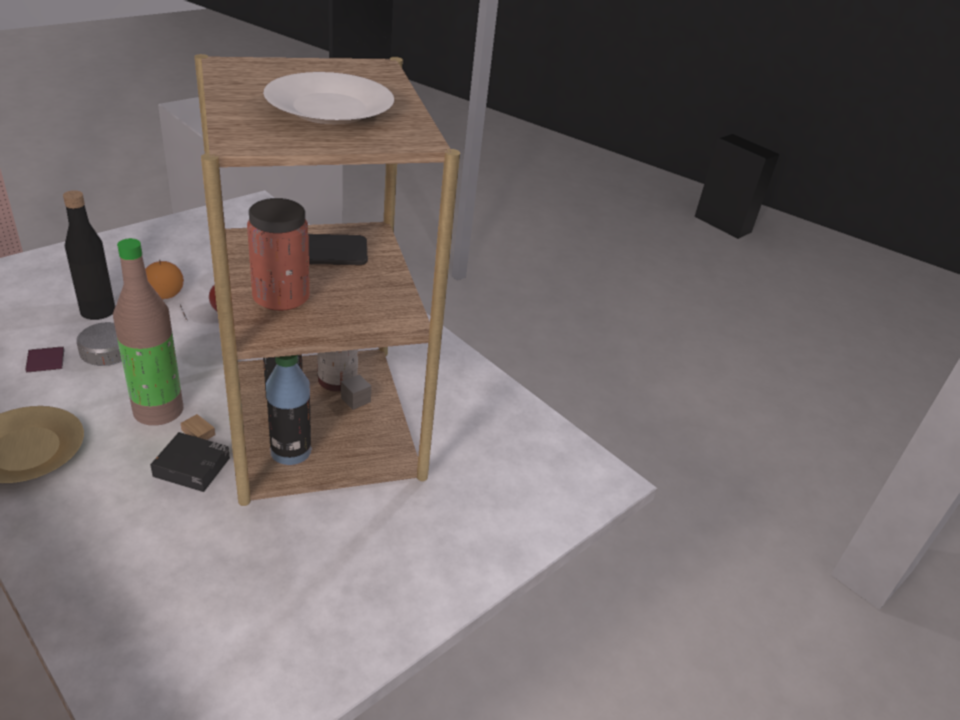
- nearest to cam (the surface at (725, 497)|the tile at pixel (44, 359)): The tile at pixel (44, 359).
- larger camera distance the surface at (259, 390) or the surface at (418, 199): The surface at (418, 199).
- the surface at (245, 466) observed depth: 1.11m.
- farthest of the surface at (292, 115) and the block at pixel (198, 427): The block at pixel (198, 427).
